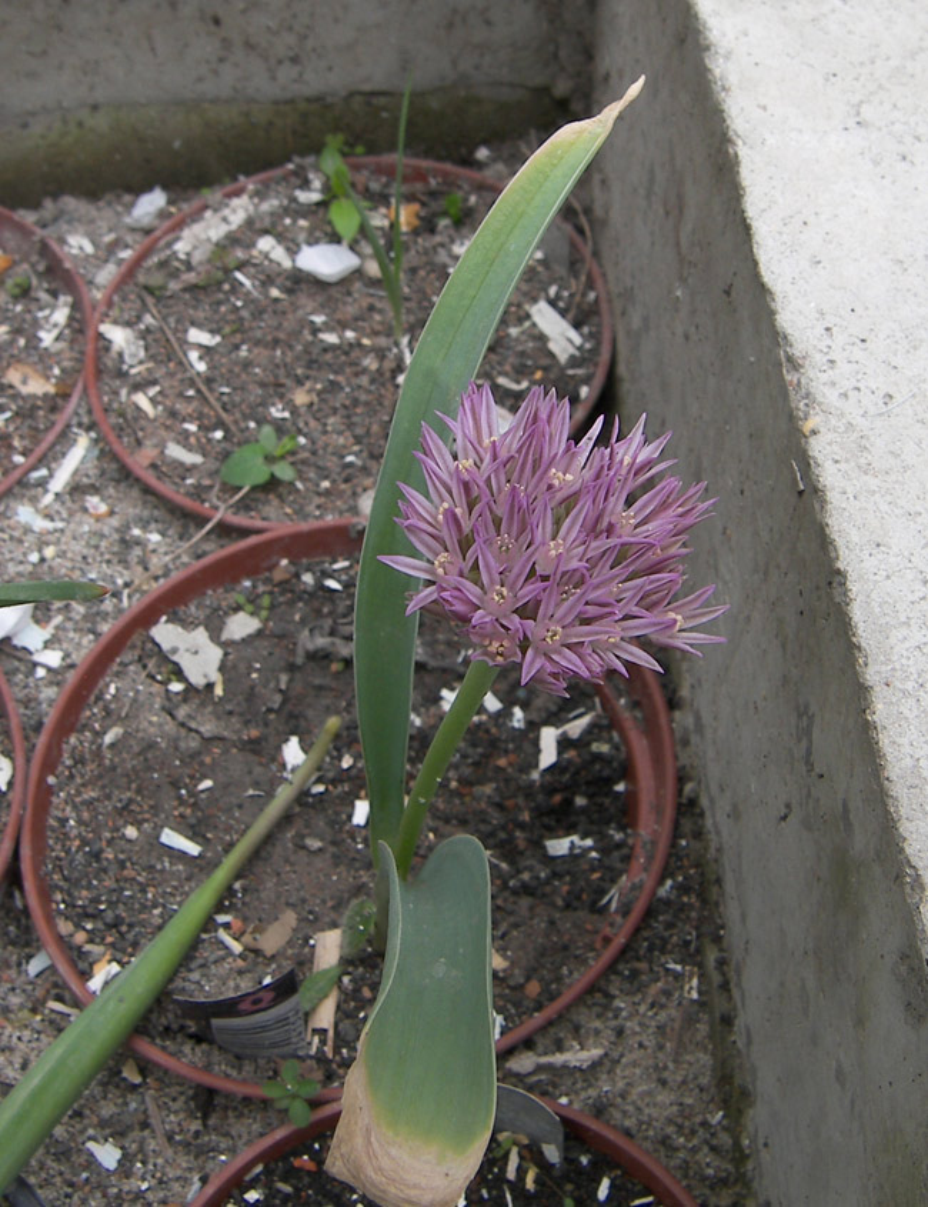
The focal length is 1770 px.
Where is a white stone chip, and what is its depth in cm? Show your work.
Position in the image: (189, 652)
Edges: (156, 624), (217, 676)
Span in pixels = √((217 − 156)² + (676 − 624)²) = 80 px
Physical span ≈ 2.2 cm
Depth = focal length × physical span ÷ span in pixels = 1770 × 2.2 ÷ 80 = 48.7 cm
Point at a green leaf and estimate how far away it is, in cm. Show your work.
Position in the image: (423, 402)
Edges: (371, 842), (640, 82)
Span in pixels = √((640 − 371)² + (842 − 82)²) = 806 px
Physical span ≈ 17.4 cm
Depth = focal length × physical span ÷ span in pixels = 1770 × 17.4 ÷ 806 = 38.2 cm
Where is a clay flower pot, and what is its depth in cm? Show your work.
Position in the image: (294, 549)
Edges: (43, 737), (671, 812)
Span in pixels = √((671 − 43)² + (812 − 737)²) = 632 px
Physical span ≈ 17.0 cm
Depth = focal length × physical span ÷ span in pixels = 1770 × 17.0 ÷ 632 = 47.6 cm
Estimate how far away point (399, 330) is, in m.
0.550
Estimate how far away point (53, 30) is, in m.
0.568
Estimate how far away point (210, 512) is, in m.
0.517
